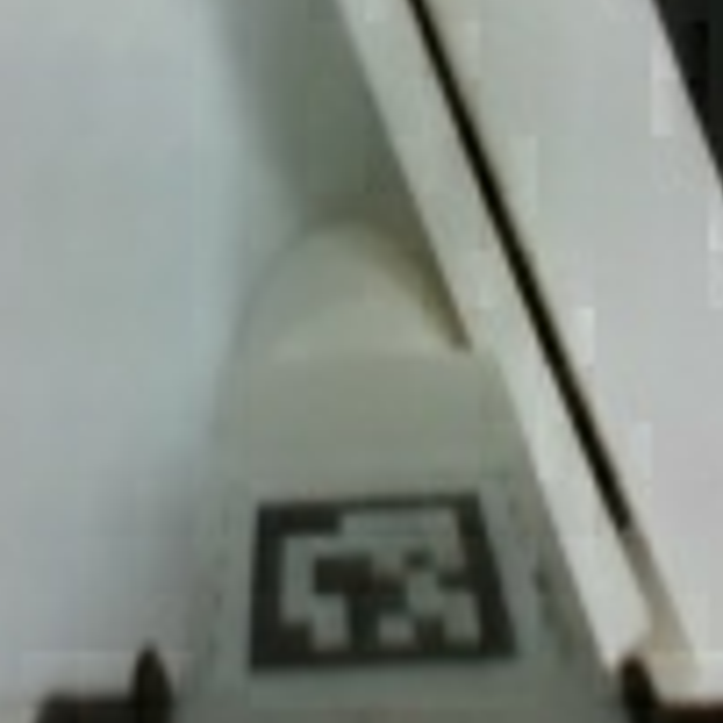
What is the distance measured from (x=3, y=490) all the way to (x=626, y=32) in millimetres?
91

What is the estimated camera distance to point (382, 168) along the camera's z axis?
15.6 centimetres

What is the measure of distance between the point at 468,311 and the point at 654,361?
0.073 feet

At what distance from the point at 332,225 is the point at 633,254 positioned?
0.140ft

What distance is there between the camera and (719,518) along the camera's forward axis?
138 millimetres

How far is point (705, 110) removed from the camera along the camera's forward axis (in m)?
0.159

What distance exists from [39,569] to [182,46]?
0.153ft

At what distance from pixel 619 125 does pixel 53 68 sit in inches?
2.94

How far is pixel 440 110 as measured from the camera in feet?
0.421

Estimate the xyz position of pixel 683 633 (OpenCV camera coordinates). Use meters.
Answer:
(0.039, 0.018, 0.140)

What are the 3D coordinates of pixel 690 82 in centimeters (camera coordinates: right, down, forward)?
(4.6, -2.2, 15.8)

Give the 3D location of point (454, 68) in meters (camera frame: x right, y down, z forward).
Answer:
(0.011, -0.019, 0.128)

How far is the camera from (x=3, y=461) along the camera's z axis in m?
0.158

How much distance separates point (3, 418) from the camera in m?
0.157

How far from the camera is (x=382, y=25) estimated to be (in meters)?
0.127

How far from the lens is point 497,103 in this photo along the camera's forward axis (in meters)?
0.129

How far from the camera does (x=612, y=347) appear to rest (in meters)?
0.134
